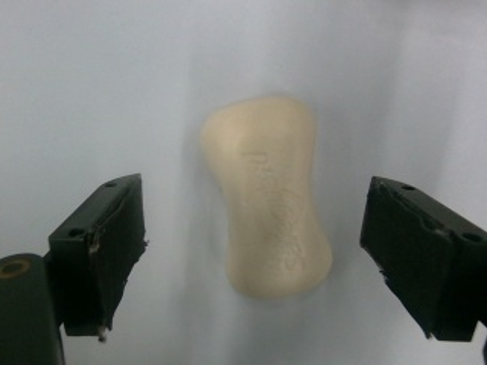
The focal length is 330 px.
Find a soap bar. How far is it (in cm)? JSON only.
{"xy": [257, 136], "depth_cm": 13.4}
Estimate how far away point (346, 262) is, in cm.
18.2
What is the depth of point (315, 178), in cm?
17.1
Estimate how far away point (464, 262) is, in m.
0.07
